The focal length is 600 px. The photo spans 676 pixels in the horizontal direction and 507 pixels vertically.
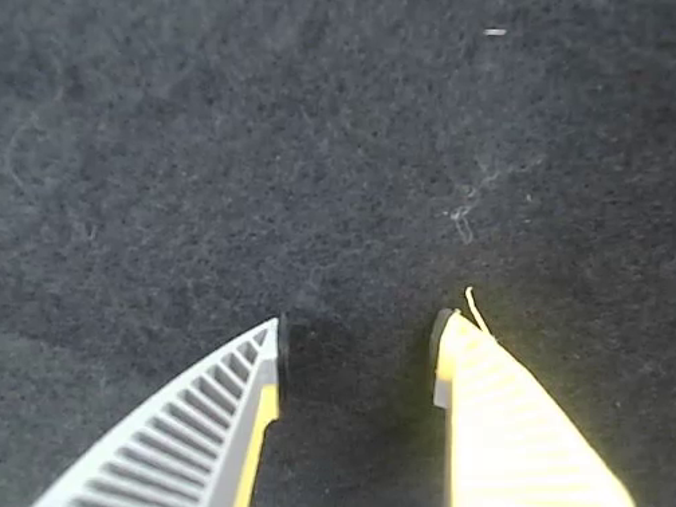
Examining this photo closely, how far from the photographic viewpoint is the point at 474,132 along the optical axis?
121mm

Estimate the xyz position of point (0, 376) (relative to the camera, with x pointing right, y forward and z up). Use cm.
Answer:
(-7.9, 14.2, -2.9)

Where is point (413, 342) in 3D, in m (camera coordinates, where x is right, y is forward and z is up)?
(0.017, 0.138, -0.020)

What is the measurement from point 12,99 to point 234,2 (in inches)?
1.94

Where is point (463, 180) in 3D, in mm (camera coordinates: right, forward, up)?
(26, 124, 15)

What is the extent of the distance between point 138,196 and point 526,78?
3.22 inches

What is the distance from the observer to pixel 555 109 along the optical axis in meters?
0.118

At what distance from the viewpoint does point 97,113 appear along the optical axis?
0.402 feet

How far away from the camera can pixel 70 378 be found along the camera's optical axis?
142 millimetres

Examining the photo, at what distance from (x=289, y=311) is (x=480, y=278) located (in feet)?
0.141

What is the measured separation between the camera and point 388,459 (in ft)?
0.486

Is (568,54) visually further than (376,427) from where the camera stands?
No

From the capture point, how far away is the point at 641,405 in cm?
14.1

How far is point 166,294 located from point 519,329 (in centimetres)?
7.9

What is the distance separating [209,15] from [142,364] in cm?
7.8

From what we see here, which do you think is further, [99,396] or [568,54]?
[99,396]

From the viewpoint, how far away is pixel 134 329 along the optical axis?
13.7cm

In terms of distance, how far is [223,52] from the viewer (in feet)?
0.388

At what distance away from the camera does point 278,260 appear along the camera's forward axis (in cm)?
13.2

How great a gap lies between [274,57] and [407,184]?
0.037 metres
